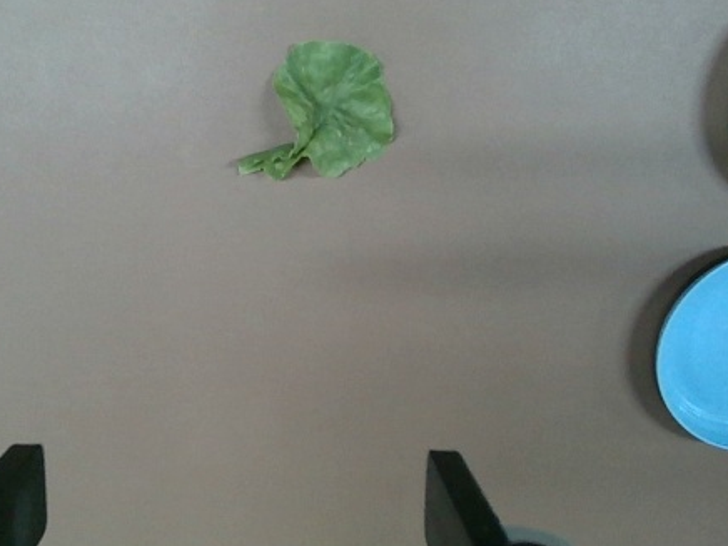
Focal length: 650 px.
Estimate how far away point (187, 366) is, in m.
0.604
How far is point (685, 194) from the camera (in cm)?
56.7
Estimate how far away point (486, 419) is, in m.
0.614
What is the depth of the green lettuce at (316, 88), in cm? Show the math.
Actual size ≈ 10.7 cm
Endpoints: (316, 40), (316, 171)
Apparent size = 171 - 40 = 131 px
Distance from the camera = focal length * actual size / apparent size = 650 * 10.7 / 131 = 53.1 cm
